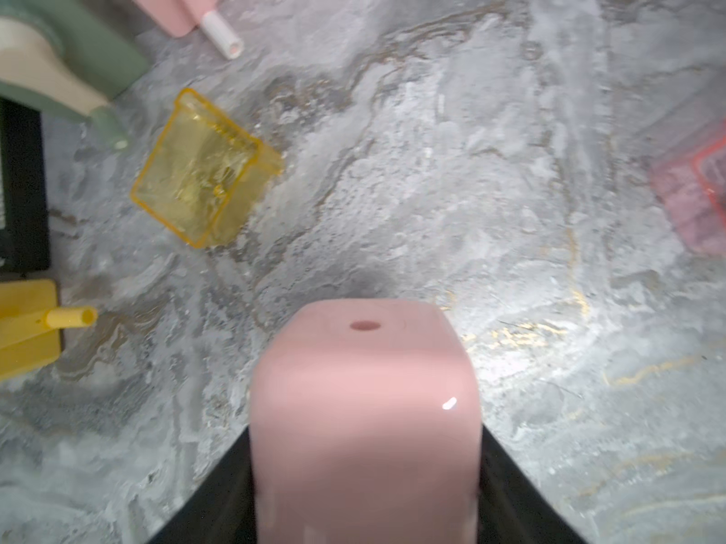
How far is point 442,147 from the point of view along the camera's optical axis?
0.165 metres

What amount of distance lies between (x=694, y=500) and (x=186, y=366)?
299mm

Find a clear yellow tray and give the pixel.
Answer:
(203, 169)

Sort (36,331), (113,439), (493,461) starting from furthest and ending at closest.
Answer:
1. (113,439)
2. (36,331)
3. (493,461)

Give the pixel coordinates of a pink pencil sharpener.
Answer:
(364, 400)

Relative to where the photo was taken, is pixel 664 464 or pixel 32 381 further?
pixel 32 381

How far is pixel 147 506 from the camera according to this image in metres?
0.199

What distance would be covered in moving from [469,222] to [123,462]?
0.823ft

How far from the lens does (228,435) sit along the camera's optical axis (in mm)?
190

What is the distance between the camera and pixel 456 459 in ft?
0.218

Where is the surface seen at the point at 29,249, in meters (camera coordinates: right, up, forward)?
(-0.190, 0.012, 0.176)

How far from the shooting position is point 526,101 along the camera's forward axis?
0.160 metres

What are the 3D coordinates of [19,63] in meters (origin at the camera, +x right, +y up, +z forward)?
(-0.137, 0.078, 0.120)

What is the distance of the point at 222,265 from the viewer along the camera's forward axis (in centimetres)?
18.1

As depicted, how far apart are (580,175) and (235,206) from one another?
18.7 centimetres

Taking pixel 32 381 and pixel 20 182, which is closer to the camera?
pixel 20 182

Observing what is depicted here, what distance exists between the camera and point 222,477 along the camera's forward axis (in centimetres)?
7.7

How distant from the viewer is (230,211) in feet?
0.529

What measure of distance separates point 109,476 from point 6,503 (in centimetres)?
7.3
